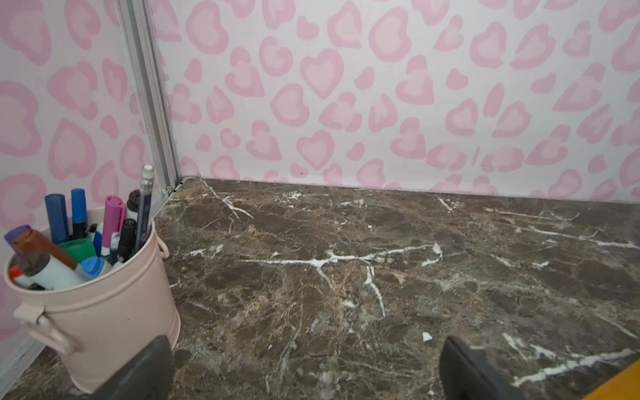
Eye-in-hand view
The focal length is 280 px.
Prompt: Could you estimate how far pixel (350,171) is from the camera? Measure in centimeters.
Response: About 56 centimeters.

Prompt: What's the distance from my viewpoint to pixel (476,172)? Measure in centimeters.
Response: About 57 centimeters.

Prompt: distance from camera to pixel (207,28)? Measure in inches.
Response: About 17 inches.

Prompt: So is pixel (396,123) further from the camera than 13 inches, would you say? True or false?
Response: True.

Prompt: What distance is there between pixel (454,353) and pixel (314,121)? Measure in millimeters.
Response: About 467 millimeters.

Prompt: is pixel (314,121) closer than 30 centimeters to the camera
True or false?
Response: False.

